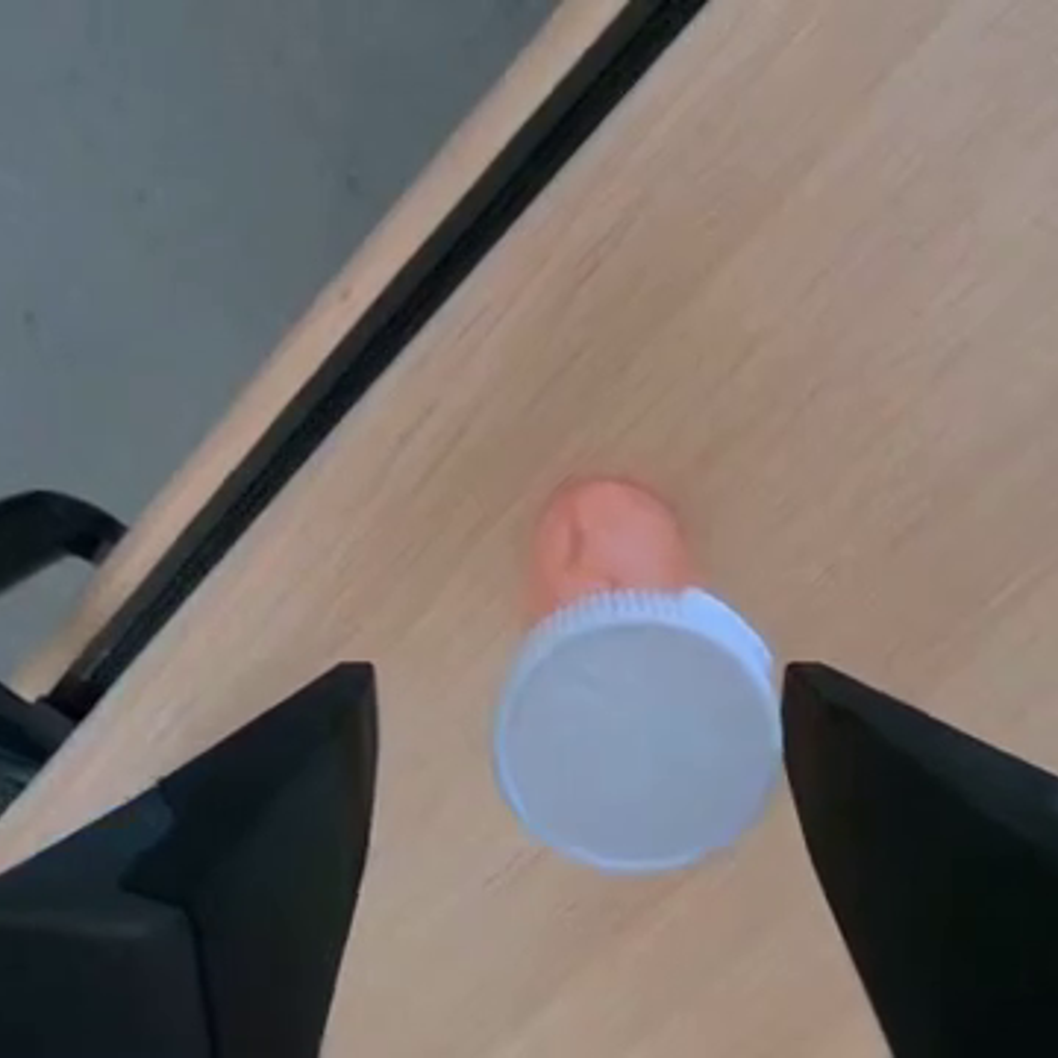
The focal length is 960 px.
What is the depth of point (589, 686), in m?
0.084
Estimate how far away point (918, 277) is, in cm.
12.8
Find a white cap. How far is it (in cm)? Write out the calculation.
Position in the image: (639, 706)
Edge pixels: (495, 731), (777, 731)
Size in pixels = 777 - 495 = 282 px
True size ≈ 2.5 cm
Depth = focal length × true size / size in pixels = 960 × 2.5 / 282 = 8.5 cm
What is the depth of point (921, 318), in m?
0.130
